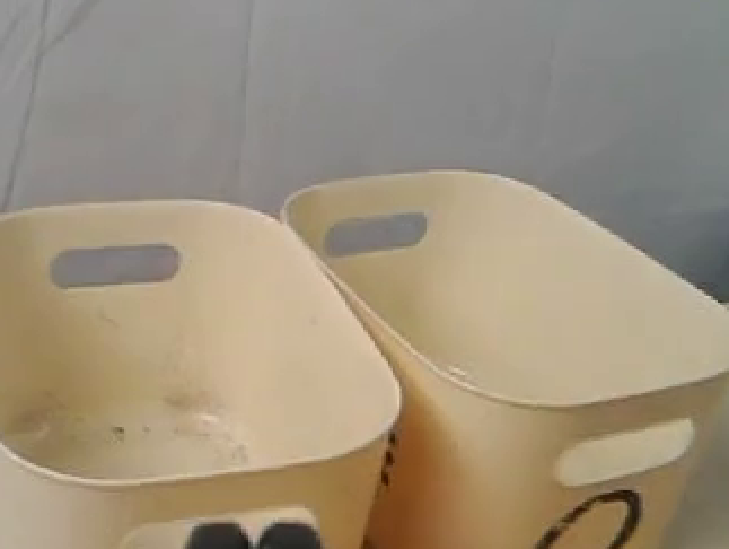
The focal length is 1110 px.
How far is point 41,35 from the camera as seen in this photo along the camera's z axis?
0.690 metres

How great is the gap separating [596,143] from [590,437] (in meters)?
0.491

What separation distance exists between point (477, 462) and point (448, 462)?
1.6cm

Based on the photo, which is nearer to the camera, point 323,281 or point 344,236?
point 323,281

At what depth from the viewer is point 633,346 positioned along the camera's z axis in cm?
63.8

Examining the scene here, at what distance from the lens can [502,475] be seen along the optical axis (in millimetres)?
505

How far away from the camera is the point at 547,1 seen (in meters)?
0.859

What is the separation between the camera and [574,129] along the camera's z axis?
3.060 feet

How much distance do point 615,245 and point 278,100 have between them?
0.877 ft

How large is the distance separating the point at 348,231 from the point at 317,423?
19.9 cm

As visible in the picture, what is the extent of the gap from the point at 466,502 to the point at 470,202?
10.34 inches

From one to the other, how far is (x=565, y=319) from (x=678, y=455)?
0.158m

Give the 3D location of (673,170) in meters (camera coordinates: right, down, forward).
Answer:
(0.264, -0.089, 1.000)

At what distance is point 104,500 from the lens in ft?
1.324

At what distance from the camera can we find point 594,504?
538 mm

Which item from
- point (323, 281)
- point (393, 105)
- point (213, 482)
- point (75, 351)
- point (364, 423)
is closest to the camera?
point (213, 482)

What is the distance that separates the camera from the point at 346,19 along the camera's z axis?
78.9 cm

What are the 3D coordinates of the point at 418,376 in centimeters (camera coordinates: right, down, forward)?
(2.5, 4.7, 51.5)

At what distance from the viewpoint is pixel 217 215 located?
63.4cm

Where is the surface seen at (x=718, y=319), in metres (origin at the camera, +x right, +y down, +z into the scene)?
(0.178, 0.023, 0.590)

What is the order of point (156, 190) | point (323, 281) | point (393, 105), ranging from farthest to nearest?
point (393, 105)
point (156, 190)
point (323, 281)

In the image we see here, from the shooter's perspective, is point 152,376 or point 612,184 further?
point 612,184
